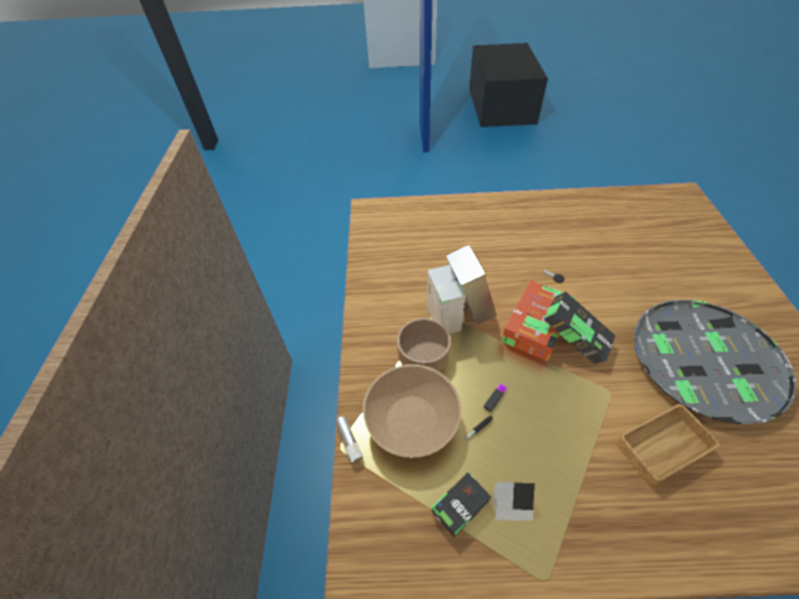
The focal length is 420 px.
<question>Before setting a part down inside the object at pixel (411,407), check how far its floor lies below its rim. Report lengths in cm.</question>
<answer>about 4.2 cm</answer>
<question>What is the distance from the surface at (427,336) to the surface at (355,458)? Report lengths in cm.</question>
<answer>about 23.4 cm</answer>
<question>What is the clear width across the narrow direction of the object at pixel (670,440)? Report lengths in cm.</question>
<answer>about 6.2 cm</answer>
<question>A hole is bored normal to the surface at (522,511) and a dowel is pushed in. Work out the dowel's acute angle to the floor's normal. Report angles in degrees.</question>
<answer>about 51°</answer>
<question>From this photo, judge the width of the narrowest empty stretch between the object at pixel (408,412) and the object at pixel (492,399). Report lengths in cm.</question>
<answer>about 5.0 cm</answer>
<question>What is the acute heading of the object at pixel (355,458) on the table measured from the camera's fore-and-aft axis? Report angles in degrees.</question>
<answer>about 24°</answer>
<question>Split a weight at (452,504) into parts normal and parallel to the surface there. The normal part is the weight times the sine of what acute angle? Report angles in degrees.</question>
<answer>about 90°</answer>
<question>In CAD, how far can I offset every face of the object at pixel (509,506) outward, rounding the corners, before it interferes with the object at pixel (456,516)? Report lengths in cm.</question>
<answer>about 0.6 cm</answer>
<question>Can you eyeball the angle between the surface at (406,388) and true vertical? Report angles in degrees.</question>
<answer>about 43°</answer>
